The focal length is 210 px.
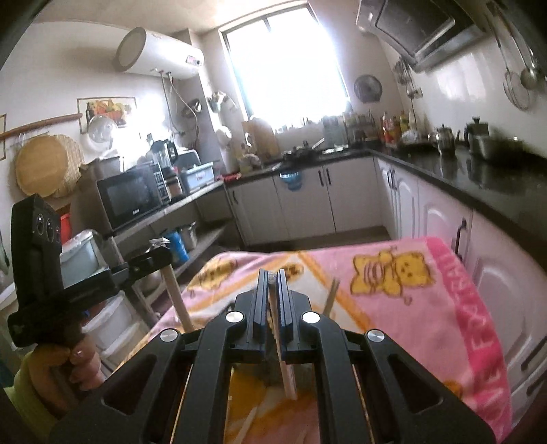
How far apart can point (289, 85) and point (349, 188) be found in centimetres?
133.9

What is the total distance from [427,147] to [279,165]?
1.26 metres

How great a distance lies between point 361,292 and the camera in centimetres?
42.5

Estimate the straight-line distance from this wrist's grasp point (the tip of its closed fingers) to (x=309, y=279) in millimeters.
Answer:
424

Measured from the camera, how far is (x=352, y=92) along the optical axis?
1.68 m

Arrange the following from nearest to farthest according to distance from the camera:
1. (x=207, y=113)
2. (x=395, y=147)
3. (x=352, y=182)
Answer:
(x=395, y=147) < (x=352, y=182) < (x=207, y=113)

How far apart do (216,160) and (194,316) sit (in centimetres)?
173.6

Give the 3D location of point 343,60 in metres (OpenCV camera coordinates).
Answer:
(0.728, -1.682, 1.565)

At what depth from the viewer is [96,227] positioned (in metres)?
0.76

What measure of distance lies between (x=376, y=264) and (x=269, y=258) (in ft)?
1.15

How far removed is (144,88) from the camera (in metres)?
1.33

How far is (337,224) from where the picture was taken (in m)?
1.72

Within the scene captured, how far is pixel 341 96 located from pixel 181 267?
2.12 m

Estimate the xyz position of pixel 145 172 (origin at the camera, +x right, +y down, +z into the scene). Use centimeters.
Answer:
(-72.7, -29.7, 102.5)

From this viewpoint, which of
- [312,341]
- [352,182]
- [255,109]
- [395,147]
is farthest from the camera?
[255,109]

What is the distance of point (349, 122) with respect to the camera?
5.808 ft

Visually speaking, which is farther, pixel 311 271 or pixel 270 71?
pixel 270 71

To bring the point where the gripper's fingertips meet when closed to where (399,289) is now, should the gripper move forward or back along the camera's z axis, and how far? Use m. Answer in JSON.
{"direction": "forward", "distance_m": 0.255}

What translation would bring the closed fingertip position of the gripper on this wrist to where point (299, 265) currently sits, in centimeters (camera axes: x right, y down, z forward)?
(7.9, 8.4, 47.4)

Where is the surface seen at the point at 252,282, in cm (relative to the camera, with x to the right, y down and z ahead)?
(-5.7, 16.8, 58.8)

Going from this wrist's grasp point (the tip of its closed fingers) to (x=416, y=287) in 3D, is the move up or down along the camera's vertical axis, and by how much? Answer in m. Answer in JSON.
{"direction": "down", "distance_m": 0.102}

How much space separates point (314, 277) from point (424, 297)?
28.7cm

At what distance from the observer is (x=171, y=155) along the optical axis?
126.1 cm

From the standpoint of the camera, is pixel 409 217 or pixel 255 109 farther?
pixel 255 109

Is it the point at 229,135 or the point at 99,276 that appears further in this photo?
the point at 229,135

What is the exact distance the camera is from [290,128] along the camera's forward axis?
2.04m

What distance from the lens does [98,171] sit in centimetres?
73.4
